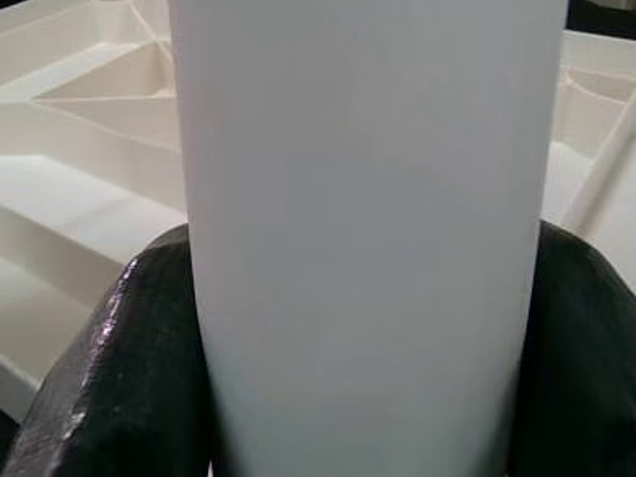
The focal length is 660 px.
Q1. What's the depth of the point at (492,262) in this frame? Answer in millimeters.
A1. 62 mm

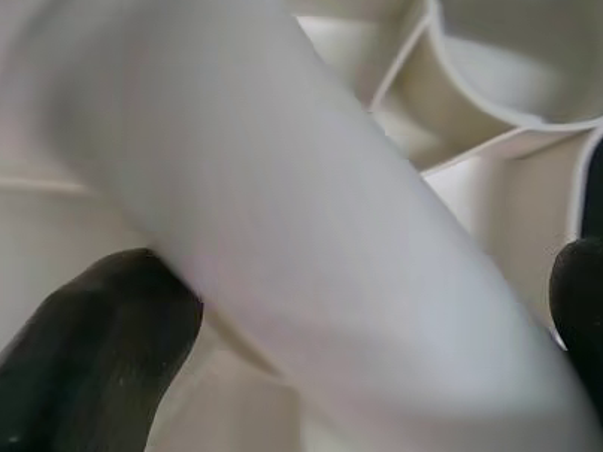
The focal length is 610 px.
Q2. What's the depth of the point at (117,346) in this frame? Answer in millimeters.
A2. 69 mm

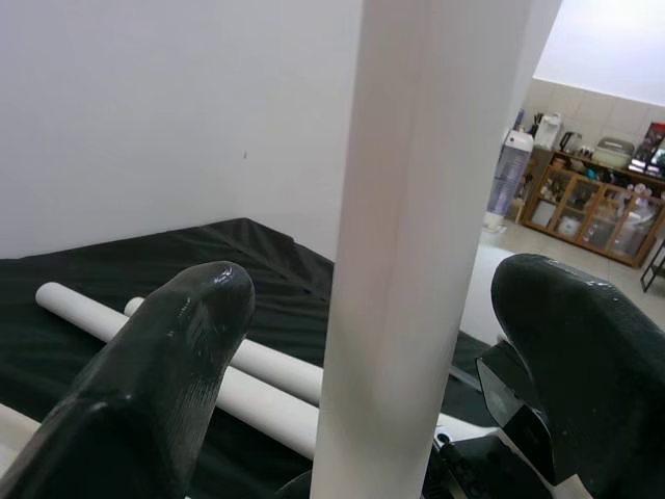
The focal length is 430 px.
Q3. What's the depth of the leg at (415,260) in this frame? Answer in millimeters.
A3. 85 mm

